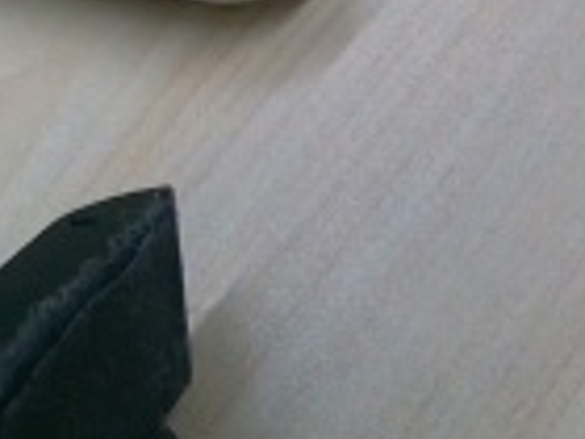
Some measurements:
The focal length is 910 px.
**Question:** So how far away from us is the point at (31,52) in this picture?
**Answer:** Approx. 13.2 cm.

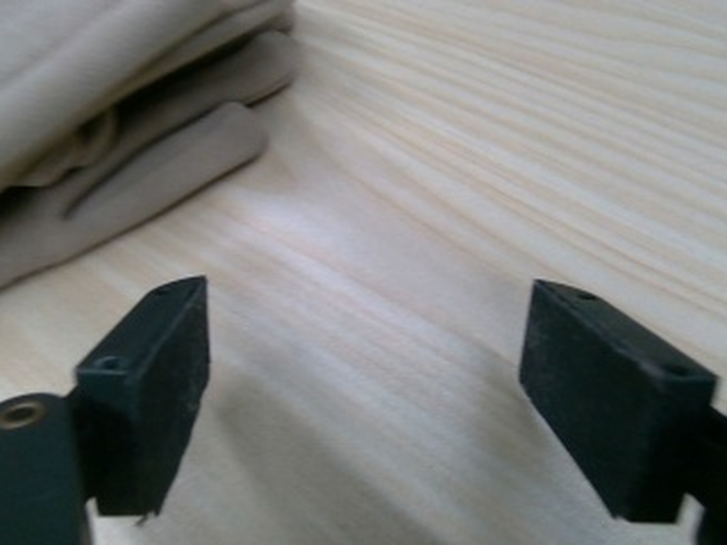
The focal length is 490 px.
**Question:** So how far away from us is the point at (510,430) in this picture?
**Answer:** Approx. 11.1 cm.

